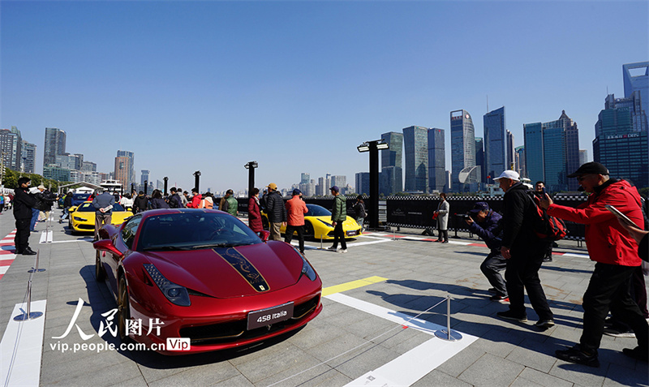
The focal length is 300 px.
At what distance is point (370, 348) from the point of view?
300 cm

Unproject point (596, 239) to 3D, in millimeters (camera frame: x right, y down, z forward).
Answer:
(2463, 418, 2758)

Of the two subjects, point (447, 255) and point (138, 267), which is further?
point (447, 255)

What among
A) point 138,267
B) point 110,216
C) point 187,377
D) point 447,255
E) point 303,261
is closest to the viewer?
point 187,377

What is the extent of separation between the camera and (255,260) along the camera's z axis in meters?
3.24

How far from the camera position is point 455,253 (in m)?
8.77

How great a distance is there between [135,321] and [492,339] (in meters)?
3.50

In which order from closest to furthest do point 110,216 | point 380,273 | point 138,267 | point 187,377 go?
point 187,377 < point 138,267 < point 380,273 < point 110,216

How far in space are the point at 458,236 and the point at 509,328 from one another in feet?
32.1

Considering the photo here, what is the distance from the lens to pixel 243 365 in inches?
103

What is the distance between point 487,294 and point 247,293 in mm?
4041

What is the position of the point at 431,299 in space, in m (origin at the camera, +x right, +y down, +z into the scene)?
(1.62, 1.61, 4.61)

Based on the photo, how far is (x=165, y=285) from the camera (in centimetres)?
259

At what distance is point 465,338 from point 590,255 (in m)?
1.42

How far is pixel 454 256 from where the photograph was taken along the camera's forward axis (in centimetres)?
826

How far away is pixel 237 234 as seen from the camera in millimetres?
4004

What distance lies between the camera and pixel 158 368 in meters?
2.57

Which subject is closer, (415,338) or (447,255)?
(415,338)

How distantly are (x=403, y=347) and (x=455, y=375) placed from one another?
580 mm

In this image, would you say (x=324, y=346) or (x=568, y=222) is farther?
(x=568, y=222)

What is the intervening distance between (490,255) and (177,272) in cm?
423

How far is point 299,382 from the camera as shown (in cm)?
239

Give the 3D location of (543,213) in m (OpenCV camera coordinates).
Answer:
(2.44, 0.23, 3.41)
